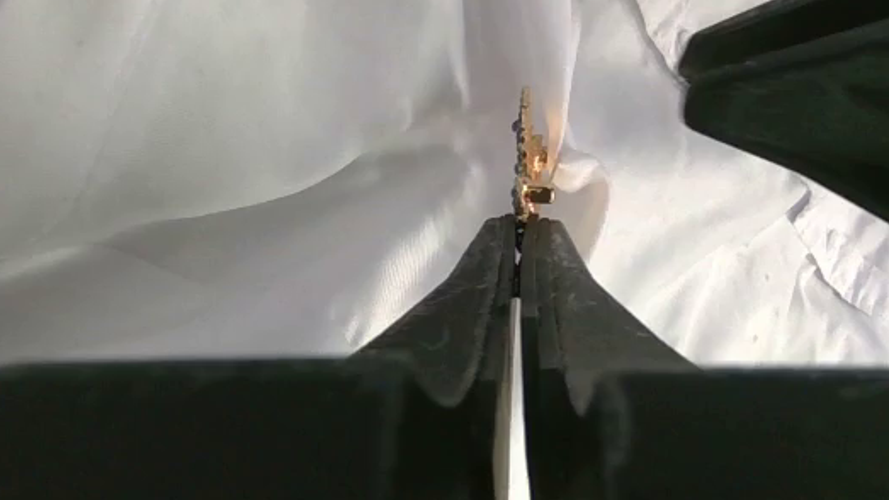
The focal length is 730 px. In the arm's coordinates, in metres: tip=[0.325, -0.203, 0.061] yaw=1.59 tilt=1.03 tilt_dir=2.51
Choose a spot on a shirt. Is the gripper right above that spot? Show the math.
Shirt: pixel (240, 68)
Where the gripper would land: (415, 207)
Gap right in the image ≈ -0.039 m
Gap up in the image ≈ 0.034 m
Image right, in the arm's axes = (cos(yaw), sin(yaw)) = (cos(1.59), sin(1.59)) = (-0.019, 1.000)
Image up, in the arm's axes = (-sin(yaw), cos(yaw)) = (-1.000, -0.019)
Move = gap right × image right + gap up × image up = -0.039 × (-0.019, 1.000) + 0.034 × (-1.000, -0.019) = (-0.033, -0.040) m
Goal = tip + move = (0.325, -0.203) + (-0.033, -0.040) = (0.292, -0.243) m
Length of the move = √((-0.033)² + (-0.040)²) = 0.052 m
Lined up (within 0.02 m)? 0.052 ≥ 0.02, so no
